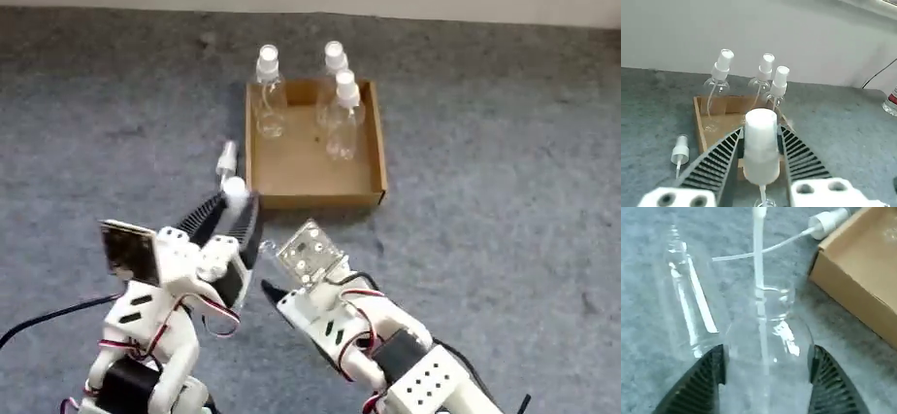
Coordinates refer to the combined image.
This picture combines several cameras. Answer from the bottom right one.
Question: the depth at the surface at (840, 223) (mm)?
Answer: around 234 mm

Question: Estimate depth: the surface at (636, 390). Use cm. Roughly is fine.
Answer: around 17 cm

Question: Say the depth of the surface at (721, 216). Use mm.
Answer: around 248 mm

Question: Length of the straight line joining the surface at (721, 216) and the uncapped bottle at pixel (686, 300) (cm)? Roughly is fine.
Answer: around 10 cm

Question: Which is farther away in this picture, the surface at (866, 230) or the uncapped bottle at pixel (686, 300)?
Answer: the surface at (866, 230)

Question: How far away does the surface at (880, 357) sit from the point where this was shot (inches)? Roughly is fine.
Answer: around 7 in

